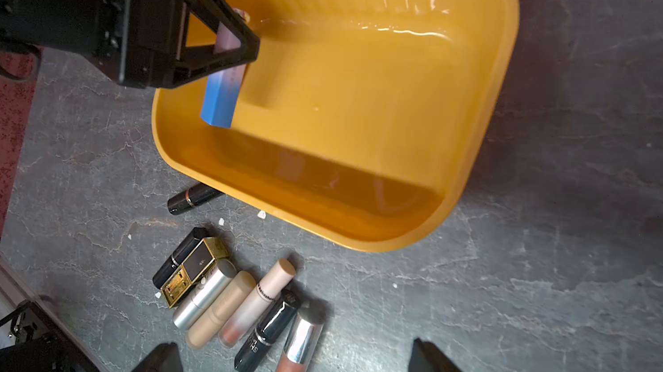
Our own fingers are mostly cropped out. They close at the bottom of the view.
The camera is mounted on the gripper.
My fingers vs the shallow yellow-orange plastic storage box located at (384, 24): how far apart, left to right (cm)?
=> 6.9 right
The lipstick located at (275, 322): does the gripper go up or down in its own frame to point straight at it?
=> down
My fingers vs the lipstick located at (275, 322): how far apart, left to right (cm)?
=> 1.5 left
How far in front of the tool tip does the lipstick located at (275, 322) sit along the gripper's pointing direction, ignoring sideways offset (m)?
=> 0.111
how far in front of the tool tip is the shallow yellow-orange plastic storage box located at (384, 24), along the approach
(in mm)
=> 197
